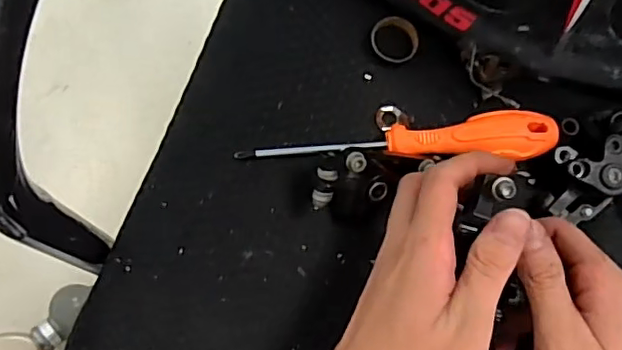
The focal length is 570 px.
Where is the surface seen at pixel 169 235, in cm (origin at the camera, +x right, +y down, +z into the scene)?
(-9.0, 3.9, 36.1)

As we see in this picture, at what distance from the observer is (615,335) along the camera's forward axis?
0.835 ft

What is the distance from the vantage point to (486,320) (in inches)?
9.95

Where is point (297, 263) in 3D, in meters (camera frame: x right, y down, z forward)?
(-0.009, 0.056, 0.358)

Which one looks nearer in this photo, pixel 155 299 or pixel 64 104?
pixel 155 299

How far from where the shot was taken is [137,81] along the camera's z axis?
0.869m

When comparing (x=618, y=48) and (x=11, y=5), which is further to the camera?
(x=618, y=48)

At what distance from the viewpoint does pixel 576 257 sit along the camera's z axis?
0.931 ft

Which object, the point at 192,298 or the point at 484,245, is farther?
the point at 192,298

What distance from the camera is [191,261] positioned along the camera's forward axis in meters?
0.356

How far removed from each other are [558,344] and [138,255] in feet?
0.812

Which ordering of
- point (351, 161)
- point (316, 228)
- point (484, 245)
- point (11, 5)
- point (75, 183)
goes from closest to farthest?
point (11, 5) < point (484, 245) < point (351, 161) < point (316, 228) < point (75, 183)

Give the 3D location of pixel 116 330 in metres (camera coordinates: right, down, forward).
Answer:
(-0.122, 0.097, 0.354)

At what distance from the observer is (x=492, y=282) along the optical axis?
255mm

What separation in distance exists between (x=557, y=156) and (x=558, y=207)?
0.032m

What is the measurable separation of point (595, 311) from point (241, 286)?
0.199 m

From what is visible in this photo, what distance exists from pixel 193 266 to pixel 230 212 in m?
0.041

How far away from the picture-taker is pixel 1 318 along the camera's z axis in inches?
33.11

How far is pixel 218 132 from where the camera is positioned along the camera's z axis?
14.56 inches

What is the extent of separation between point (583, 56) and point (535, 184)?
0.090 metres

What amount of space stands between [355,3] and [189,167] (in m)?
0.159

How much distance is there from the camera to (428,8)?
380 millimetres

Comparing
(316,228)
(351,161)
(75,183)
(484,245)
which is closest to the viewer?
(484,245)
